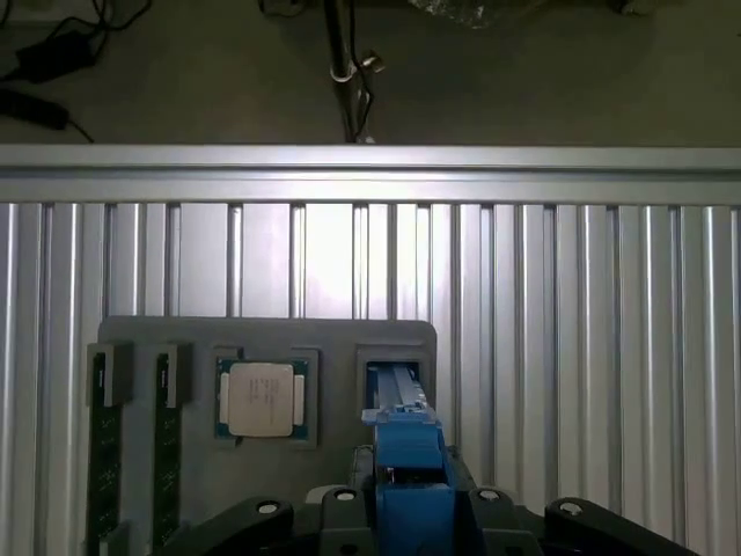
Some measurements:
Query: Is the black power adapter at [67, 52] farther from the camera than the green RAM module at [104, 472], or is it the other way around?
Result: The black power adapter is further away.
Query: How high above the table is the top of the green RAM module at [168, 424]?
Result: Its top is 0.027m up.
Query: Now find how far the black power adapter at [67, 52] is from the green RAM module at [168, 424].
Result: approx 1.234m
